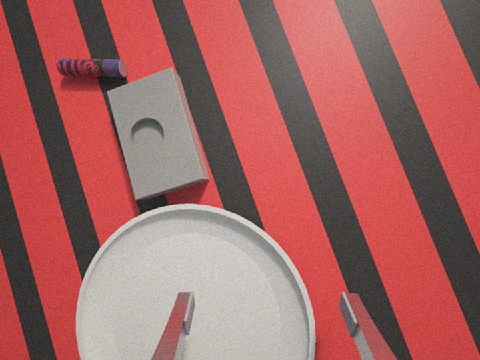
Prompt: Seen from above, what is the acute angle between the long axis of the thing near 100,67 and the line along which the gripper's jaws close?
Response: 5 degrees.

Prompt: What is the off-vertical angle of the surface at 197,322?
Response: 90 degrees.

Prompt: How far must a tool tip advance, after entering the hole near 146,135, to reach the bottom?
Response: 0.5 cm.

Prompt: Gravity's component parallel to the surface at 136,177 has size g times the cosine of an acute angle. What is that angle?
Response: 90 degrees.

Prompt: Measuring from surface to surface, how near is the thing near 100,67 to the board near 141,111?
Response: 1.1 cm.

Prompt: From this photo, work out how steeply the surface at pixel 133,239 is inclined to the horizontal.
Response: 20 degrees.

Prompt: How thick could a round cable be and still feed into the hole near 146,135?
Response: 2.2 cm.

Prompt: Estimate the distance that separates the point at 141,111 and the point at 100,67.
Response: 4.3 cm.

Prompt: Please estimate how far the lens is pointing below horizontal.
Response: 82 degrees.

